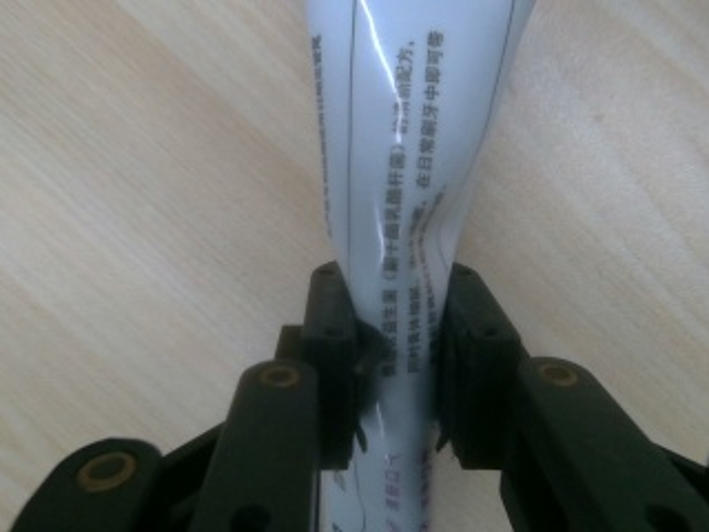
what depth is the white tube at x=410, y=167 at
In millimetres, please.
66
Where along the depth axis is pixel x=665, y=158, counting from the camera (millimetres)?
109
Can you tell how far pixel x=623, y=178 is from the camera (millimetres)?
111
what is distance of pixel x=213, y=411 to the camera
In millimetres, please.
139
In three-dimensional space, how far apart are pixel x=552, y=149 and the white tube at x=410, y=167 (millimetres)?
61
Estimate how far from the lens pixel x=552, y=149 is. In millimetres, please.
112
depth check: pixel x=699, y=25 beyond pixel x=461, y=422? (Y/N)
Y
